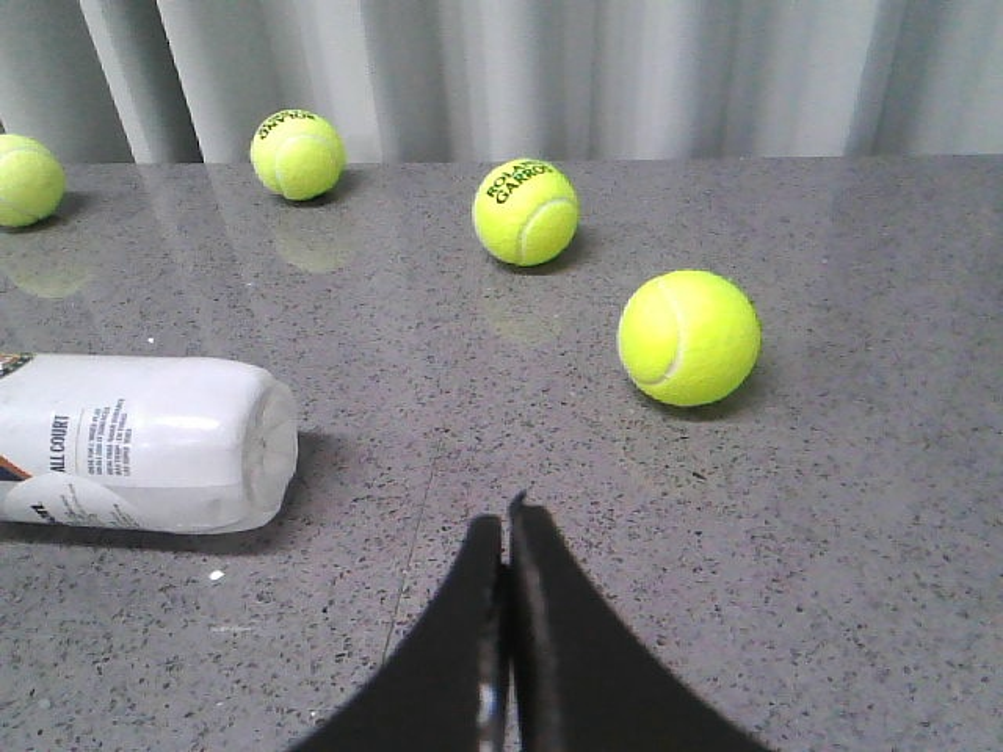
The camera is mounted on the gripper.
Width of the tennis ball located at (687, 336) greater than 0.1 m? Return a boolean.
false
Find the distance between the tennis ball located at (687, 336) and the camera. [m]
The depth is 0.350 m.
